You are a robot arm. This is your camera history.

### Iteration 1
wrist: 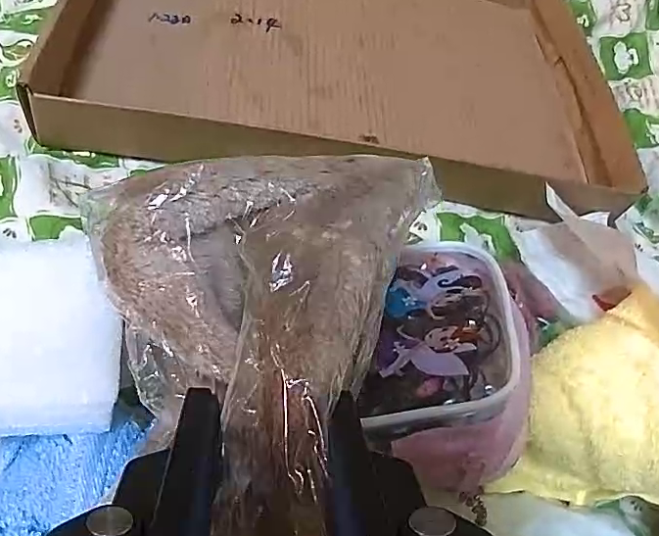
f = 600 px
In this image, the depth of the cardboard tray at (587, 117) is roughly 13.2 inches.

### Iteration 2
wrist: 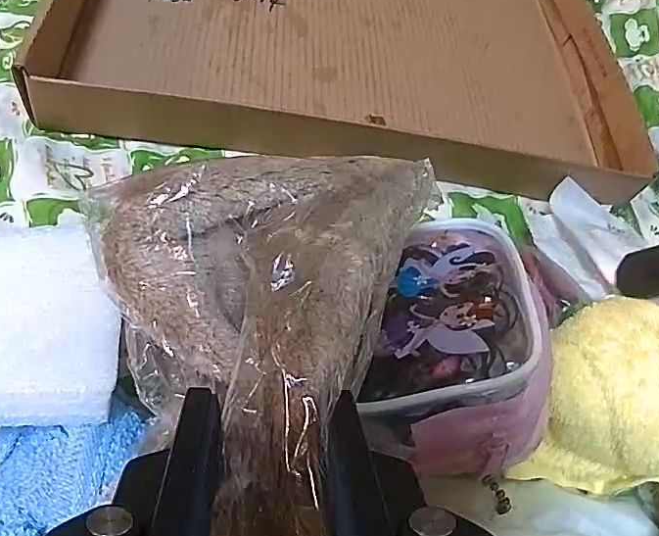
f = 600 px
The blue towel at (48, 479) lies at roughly 5.3 inches from the camera.
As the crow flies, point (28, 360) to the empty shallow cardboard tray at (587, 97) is 12.8 inches.
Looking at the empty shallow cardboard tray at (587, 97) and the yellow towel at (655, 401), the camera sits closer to the yellow towel.

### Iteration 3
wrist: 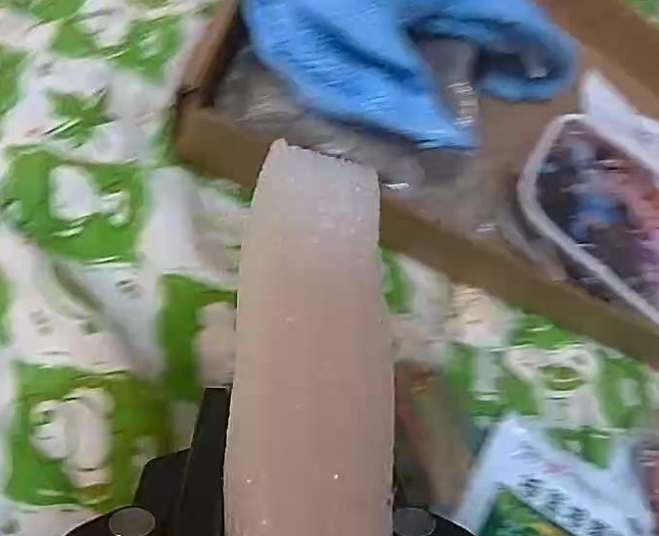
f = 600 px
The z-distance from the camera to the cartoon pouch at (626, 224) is 8.9 inches.
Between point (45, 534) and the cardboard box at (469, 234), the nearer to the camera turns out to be point (45, 534).
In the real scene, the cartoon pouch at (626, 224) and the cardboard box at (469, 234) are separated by 3.2 inches, point to point.
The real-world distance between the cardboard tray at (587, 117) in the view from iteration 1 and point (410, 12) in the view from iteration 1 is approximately 5.1 inches.
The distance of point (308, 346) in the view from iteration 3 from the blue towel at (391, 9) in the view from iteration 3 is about 5.5 inches.
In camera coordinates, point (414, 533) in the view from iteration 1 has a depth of 2.9 inches.
